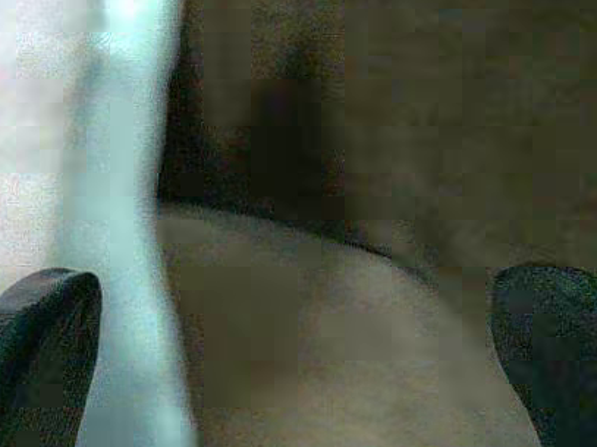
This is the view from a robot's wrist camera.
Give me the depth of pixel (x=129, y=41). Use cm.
approximately 43.4 cm
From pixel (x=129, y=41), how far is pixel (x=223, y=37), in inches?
approximately 4.0 in
